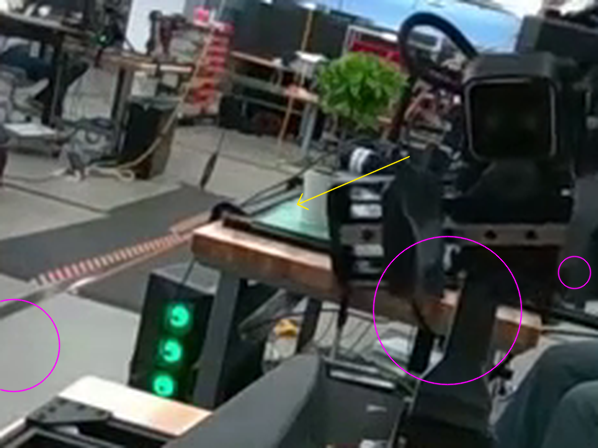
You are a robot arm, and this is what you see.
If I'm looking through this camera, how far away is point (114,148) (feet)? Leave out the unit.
18.1

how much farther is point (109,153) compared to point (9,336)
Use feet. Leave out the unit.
8.3

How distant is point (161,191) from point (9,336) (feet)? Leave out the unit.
8.1

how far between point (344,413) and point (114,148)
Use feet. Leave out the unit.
11.3

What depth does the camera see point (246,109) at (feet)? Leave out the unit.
18.3

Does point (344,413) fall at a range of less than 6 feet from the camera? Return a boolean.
False

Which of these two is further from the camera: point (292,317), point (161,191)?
point (161,191)

